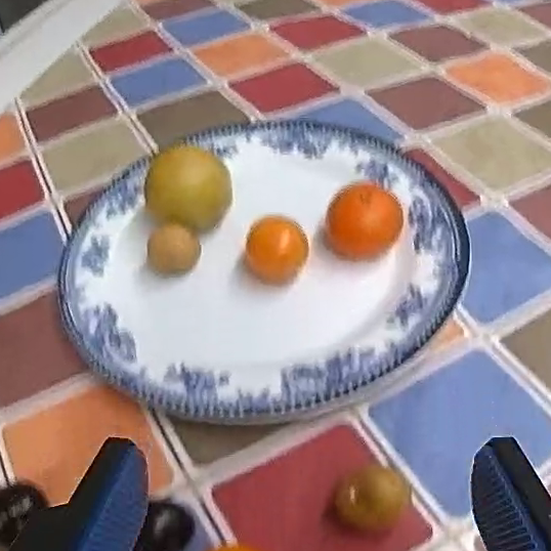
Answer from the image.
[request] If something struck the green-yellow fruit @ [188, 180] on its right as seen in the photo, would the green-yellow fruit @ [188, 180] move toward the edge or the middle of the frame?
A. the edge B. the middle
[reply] A.
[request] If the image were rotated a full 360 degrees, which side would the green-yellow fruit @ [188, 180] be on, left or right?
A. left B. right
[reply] A.
